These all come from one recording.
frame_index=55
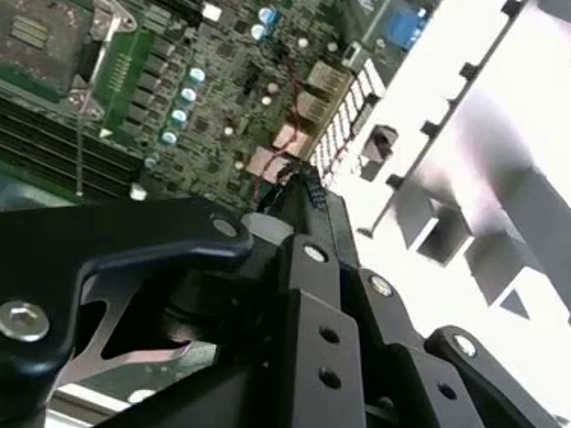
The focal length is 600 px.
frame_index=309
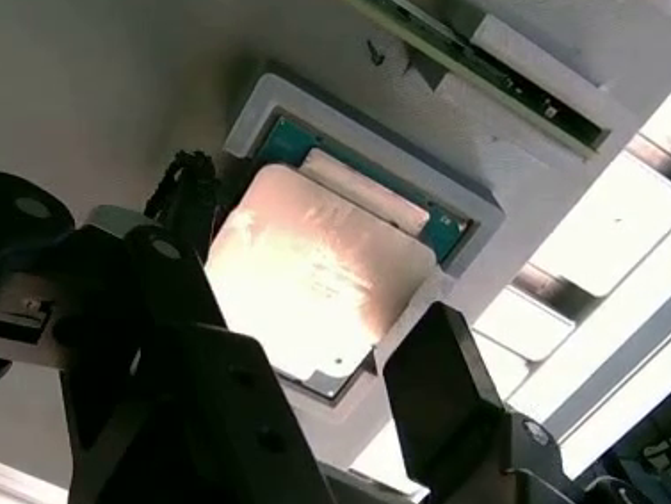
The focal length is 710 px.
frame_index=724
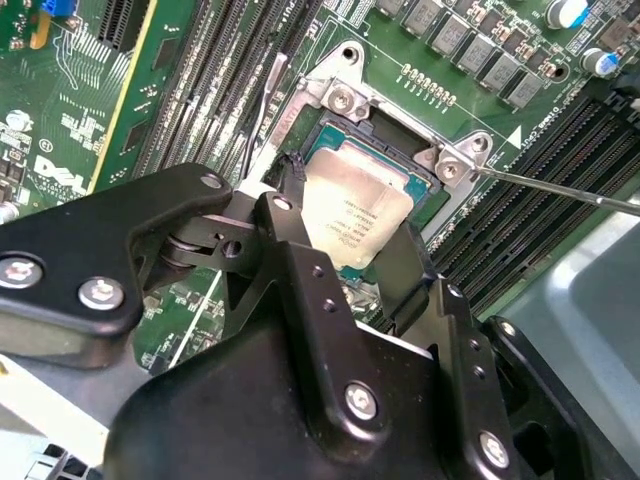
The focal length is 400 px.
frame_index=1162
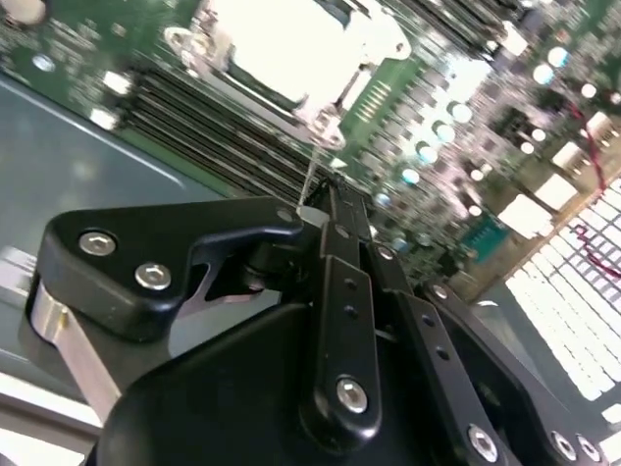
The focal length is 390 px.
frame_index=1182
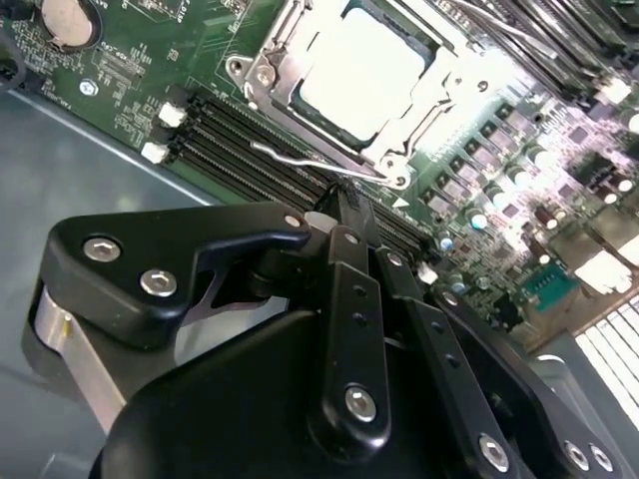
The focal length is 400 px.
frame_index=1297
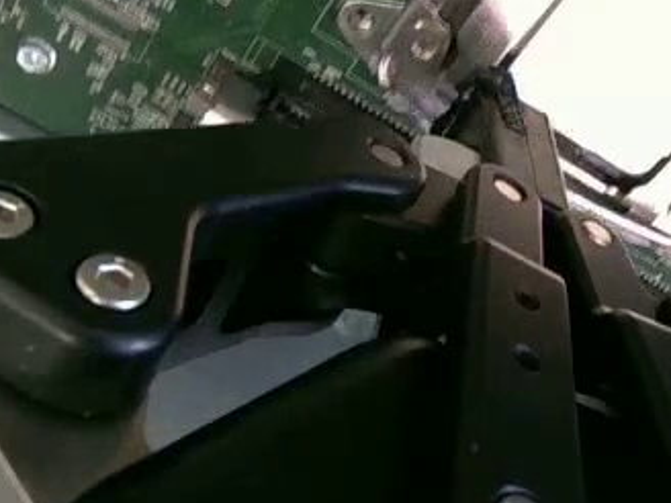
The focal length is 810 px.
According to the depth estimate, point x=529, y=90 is 15.8 centimeters from the camera.
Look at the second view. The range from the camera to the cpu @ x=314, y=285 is 15.3 centimeters.
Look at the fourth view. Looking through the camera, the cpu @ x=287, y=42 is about 18.3 centimeters away.
